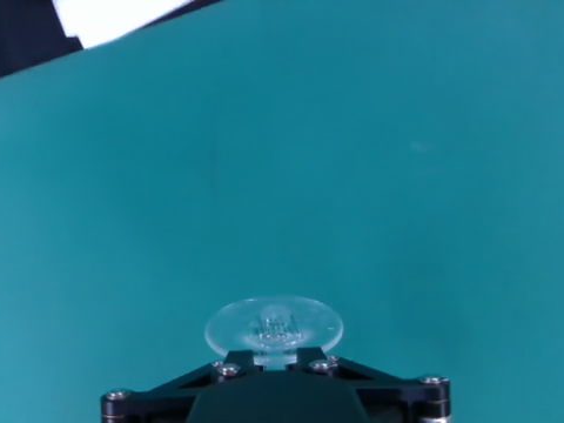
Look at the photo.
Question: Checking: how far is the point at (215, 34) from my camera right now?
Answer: 40.0 centimeters.

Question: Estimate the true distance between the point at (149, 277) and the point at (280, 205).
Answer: 10.7 centimeters.

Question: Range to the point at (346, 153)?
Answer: 38.3 centimeters.

